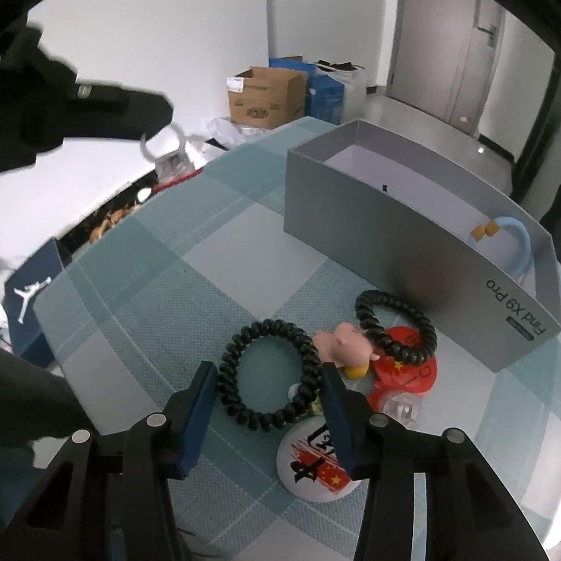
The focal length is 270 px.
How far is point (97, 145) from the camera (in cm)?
63.7
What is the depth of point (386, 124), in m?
1.246
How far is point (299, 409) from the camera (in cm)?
10.7
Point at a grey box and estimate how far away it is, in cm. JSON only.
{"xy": [413, 241], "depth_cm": 11.6}
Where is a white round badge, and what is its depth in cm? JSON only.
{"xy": [313, 466], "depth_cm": 10.0}
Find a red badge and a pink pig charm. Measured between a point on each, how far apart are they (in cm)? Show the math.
Red badge: at (413, 375), depth ~ 12.1 cm
Pink pig charm: at (344, 347), depth ~ 11.9 cm
Offset in the image plane ~ 4.4 cm
Depth offset = 12.1 - 11.9 = 0.2 cm
Total distance = sqrt(offset in the image plane**2 + depth offset**2) = sqrt(4.4**2 + 0.2**2) = 4.4 cm
